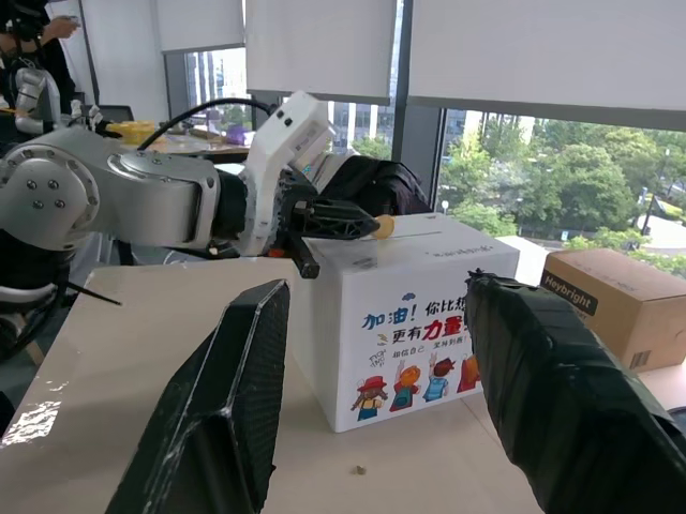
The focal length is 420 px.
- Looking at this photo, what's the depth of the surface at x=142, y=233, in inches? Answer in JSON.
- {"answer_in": 9.8}
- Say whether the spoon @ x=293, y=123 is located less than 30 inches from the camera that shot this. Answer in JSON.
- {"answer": null}
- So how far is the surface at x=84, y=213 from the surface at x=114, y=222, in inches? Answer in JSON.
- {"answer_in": 0.6}
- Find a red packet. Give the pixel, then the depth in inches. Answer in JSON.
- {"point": null, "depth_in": null}
